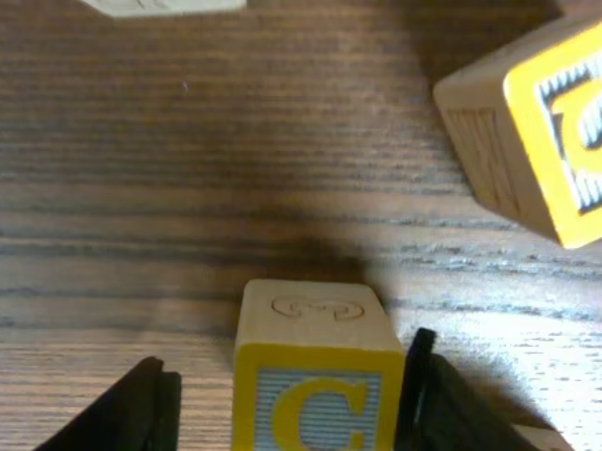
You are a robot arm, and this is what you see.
> Find the depth of the spot at pixel (469, 235). I need it in cm.
10.5
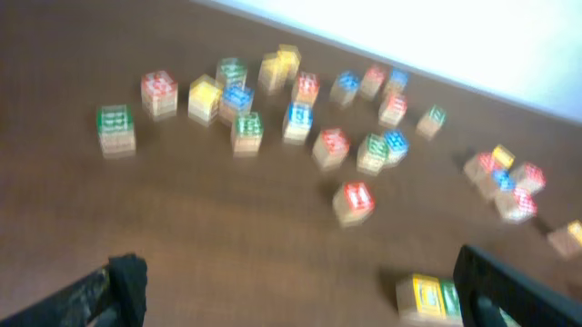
> Find the depth of the spot at pixel (139, 306). I need it in cm.
8.5
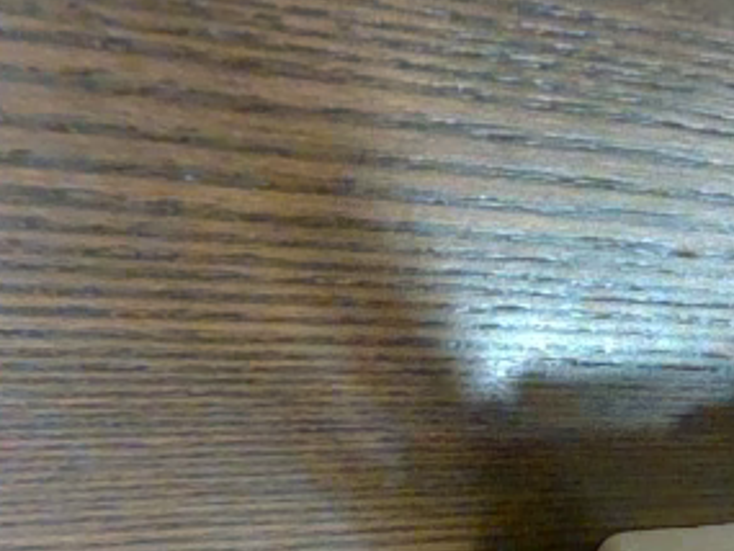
> Find the depth of the spot at pixel (57, 261). I need it in cm.
6.5
